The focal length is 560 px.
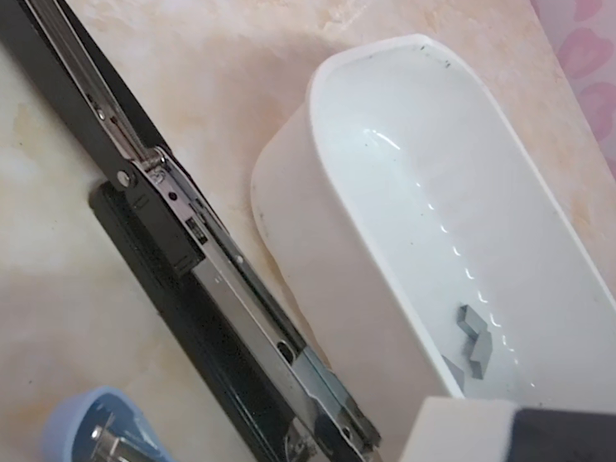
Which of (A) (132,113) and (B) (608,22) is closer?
(A) (132,113)

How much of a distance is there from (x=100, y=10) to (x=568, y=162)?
0.459m

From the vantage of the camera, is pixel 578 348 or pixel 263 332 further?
pixel 578 348

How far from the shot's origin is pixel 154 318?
0.215 meters

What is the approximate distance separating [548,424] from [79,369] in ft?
0.477

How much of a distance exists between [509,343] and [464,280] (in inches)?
1.74

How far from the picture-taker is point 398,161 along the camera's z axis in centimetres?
36.0

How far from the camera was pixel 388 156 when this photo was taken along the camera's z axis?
1.172 feet

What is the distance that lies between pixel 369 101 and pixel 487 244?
0.109 meters

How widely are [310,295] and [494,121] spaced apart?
0.156 meters

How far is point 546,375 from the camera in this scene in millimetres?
353

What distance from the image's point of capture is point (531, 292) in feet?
1.138

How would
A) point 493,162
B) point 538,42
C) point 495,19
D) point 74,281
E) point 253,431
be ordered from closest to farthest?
point 74,281 → point 253,431 → point 493,162 → point 495,19 → point 538,42

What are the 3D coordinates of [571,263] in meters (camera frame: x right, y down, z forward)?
(0.141, 0.016, 0.331)

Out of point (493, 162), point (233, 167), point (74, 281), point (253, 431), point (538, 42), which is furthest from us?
point (538, 42)

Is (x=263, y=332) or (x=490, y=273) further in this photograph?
(x=490, y=273)

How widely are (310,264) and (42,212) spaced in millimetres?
111

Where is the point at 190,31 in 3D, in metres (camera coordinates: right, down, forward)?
(-0.064, -0.100, 0.289)

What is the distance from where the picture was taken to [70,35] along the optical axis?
8.03 inches

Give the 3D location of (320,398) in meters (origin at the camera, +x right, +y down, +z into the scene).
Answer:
(0.003, 0.059, 0.215)

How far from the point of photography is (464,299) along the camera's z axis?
1.162ft

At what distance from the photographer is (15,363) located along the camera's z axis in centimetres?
17.5

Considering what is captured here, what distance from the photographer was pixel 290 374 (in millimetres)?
210
